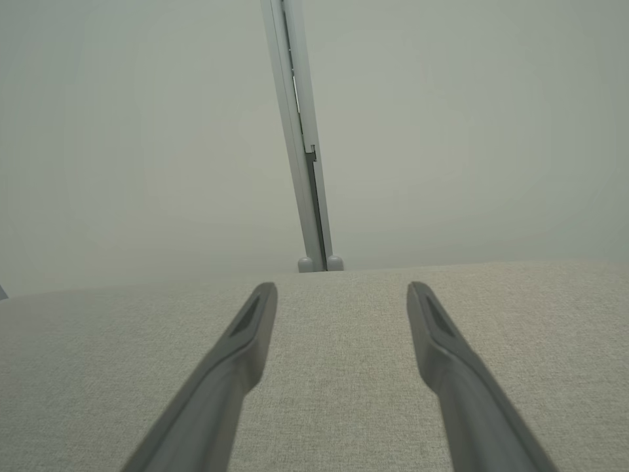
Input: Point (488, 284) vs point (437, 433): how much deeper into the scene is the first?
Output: Approximately 6.9 inches
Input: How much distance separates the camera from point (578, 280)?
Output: Approximately 14.3 inches
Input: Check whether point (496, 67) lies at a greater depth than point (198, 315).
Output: Yes
